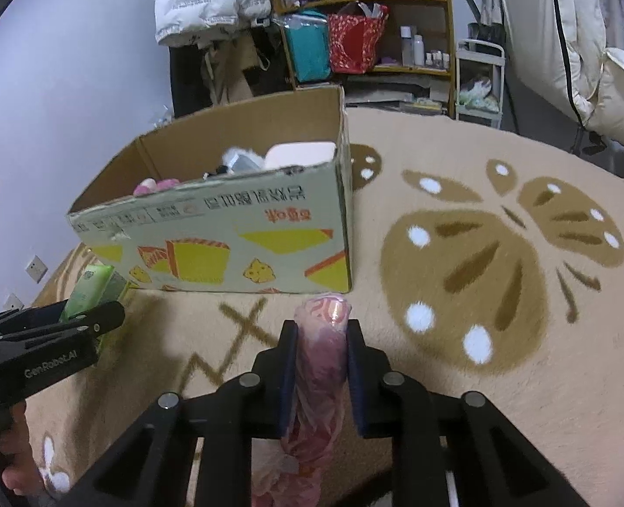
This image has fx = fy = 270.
**is the box stand shelves at <451, 50> behind the beige rug at <473, 275> depth-wise
Write 1 for yes and 0 for no.**
1

**Report the depth value at pixel <175, 368>. Round it. Tell me briefly.**
It's roughly 18 centimetres from the lens.

**depth from camera for the pink patterned plastic roll at <321, 357>
Round it. Tell me briefly.**
The camera is 10 centimetres from the pink patterned plastic roll at <321, 357>.

**Range to the white cart at <480, 83>? Round it. Tell me briefly.**
The depth is 75 centimetres.

**Which one is farther, camera-wise: pixel <414, 248> or pixel <419, 138>? Tell me briefly.**
Pixel <419, 138>, I'd say.

**Please tell me the depth of pixel <369, 178> as seen from the camera. Round it. Tell me briefly.**
About 29 centimetres.

**How far back from the lens is pixel <104, 258>? Round it. Tell me briefly.**
Pixel <104, 258> sits about 20 centimetres away.

**Distance of the beige rug at <473, 275> relative to pixel <414, 248>? Round it. Tell me briefly.**
About 6 centimetres, straight-line.

